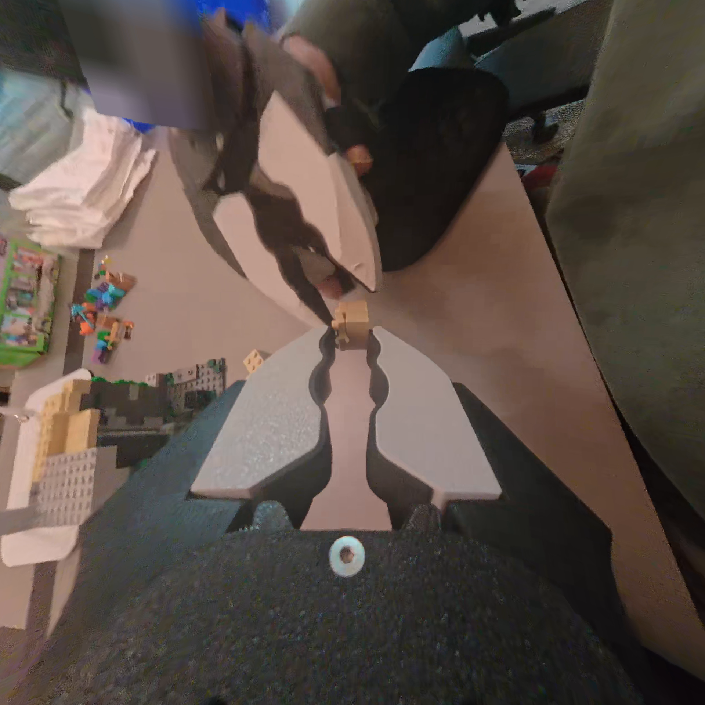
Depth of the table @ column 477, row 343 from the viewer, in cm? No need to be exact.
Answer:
The table @ column 477, row 343 sits about 21 centimeters away.
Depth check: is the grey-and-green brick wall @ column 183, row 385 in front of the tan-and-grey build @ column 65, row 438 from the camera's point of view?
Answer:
no
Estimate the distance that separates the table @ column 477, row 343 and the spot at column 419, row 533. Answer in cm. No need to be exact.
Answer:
Somewhere around 18 centimeters.
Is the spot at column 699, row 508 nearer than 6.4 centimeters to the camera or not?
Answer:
no
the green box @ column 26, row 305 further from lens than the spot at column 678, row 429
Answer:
yes
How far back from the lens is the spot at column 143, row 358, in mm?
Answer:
363 millimeters from the camera.
